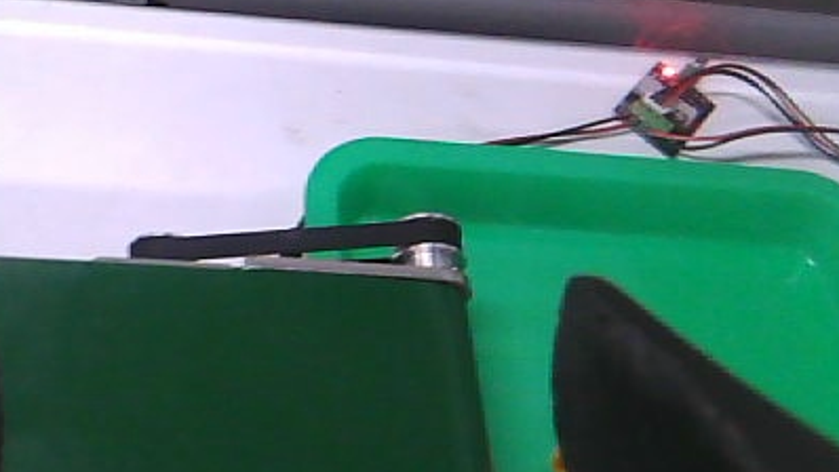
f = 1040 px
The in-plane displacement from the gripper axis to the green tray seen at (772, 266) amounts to 22.1 centimeters to the right and 17.1 centimeters down.
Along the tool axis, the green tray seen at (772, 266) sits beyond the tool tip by 31.5 centimeters.
